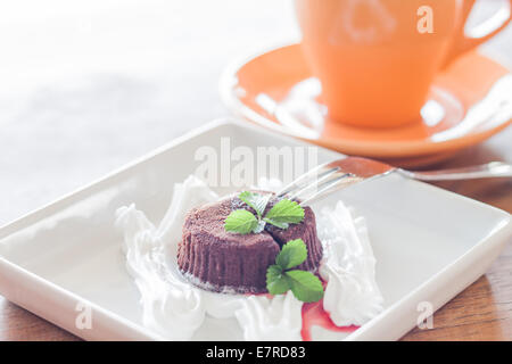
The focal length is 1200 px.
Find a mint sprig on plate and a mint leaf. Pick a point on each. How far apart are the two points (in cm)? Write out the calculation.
Mint sprig on plate: pixel (259, 221), depth ≈ 53.7 cm
Mint leaf: pixel (285, 213), depth ≈ 53.7 cm
Offset across the image ≈ 1.2 cm
Depth offset = 53.7 − 53.7 = 0.0 cm
Straight-line distance = √(offset across the image² + depth offset²) = √(1.2² + 0.0²) = 1.2 cm
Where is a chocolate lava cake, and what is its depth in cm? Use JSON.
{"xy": [237, 249], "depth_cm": 52.6}
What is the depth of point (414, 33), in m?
0.65
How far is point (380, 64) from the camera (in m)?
0.66
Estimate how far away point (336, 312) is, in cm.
50.5
